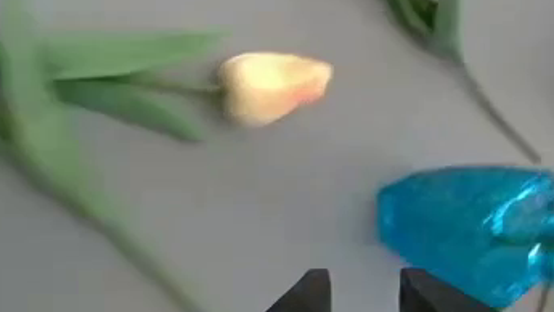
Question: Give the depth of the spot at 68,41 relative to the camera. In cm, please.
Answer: That's 21 cm.

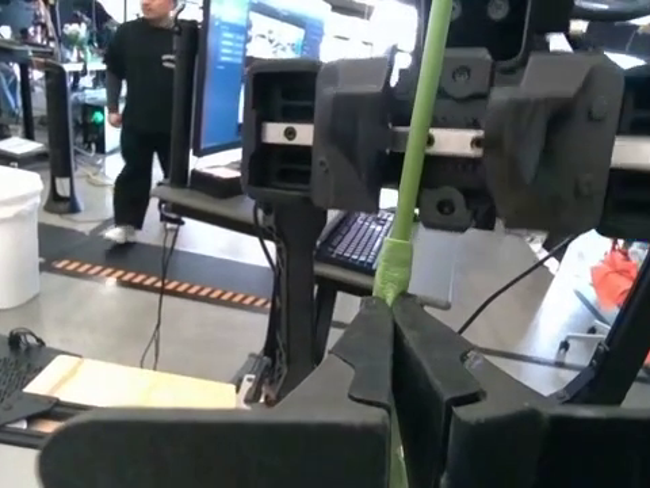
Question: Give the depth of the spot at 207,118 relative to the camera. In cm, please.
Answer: That's 96 cm.

